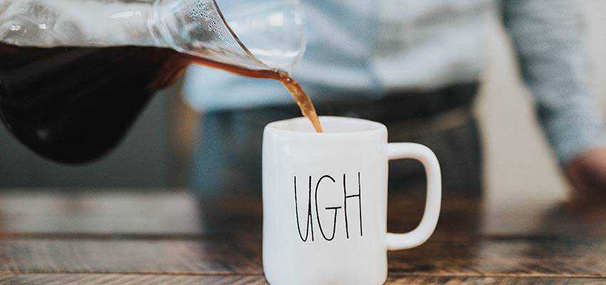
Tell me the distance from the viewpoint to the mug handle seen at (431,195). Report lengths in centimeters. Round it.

61 cm

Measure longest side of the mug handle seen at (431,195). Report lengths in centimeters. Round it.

7 cm

